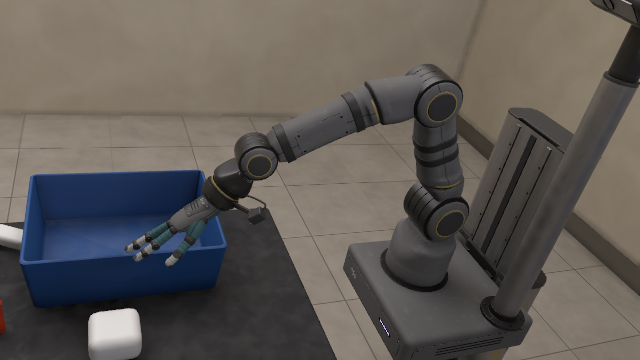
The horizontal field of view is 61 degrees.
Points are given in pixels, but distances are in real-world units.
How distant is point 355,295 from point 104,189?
139.3cm

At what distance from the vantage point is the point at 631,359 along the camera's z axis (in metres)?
2.369

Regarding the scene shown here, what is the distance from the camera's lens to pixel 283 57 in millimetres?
3528

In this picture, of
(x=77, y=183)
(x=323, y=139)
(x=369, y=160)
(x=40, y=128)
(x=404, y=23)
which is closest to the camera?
(x=323, y=139)

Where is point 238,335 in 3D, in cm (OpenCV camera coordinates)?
(-16.4, 31.3, 108.4)

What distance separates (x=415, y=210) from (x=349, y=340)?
1251 millimetres

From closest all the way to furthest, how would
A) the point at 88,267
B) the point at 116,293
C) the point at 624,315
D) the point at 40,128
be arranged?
the point at 88,267
the point at 116,293
the point at 624,315
the point at 40,128

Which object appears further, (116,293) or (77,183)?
(77,183)

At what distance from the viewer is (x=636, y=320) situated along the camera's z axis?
2.604 m

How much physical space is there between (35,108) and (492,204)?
2.890 m

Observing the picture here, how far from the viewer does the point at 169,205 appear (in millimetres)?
1343

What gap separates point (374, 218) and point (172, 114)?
1.507m

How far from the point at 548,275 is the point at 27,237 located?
2.498 m

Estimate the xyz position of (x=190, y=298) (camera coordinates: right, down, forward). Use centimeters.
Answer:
(-27.5, 25.2, 114.3)

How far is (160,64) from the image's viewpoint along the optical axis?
327.3cm

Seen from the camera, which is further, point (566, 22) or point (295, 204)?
point (566, 22)

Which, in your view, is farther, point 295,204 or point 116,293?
point 295,204

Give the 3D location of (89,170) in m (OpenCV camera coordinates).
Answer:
(-1.203, -0.050, 2.808)

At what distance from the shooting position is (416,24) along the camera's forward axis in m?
3.736

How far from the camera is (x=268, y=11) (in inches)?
130.80

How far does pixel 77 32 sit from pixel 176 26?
1.780ft

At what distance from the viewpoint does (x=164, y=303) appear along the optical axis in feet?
3.670

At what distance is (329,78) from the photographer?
3735 millimetres
